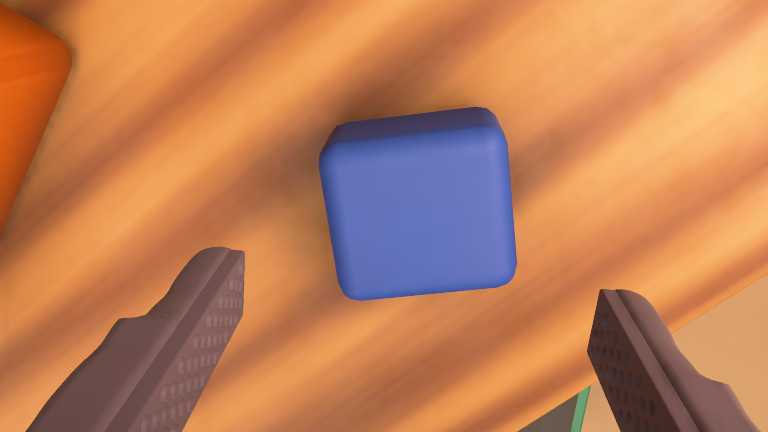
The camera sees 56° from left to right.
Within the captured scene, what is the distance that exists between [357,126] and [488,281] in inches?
2.87

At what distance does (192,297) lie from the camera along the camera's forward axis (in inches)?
5.48

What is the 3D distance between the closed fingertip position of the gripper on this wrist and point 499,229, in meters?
0.085

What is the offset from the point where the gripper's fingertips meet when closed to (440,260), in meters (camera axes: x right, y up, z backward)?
(0.012, 0.004, -0.082)

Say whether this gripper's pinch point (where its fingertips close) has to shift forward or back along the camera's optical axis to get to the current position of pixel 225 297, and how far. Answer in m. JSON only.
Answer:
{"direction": "back", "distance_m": 0.020}

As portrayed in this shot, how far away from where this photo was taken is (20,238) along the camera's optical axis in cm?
30.4

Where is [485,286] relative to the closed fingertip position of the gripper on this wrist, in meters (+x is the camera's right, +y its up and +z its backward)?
(0.028, -0.005, -0.086)

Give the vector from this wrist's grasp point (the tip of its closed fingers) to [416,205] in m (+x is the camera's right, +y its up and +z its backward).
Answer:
(0.003, 0.023, -0.075)

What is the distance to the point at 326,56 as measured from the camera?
27.2cm

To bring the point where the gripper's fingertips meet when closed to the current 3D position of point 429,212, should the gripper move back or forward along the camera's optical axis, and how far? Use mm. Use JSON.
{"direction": "forward", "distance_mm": 76}

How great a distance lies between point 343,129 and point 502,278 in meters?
0.078

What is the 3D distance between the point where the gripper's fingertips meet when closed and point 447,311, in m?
0.141

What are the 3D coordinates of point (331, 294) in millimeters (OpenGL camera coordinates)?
(-22, -33, -305)

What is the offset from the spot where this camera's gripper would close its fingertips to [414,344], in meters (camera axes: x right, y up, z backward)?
(0.005, -0.036, -0.144)

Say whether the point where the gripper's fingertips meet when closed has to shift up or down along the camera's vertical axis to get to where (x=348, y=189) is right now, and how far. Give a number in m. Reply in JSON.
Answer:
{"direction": "up", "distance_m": 0.029}

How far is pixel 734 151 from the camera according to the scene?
276 millimetres

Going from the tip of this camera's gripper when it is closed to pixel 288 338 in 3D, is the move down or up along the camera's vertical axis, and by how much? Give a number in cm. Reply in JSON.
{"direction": "down", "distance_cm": 3.4}

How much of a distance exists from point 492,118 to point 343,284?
79mm

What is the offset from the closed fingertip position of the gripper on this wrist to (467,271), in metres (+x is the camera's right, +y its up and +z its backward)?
(0.021, 0.001, -0.082)

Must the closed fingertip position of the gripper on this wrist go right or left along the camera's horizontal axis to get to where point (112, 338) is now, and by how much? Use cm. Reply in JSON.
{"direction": "left", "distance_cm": 5.4}
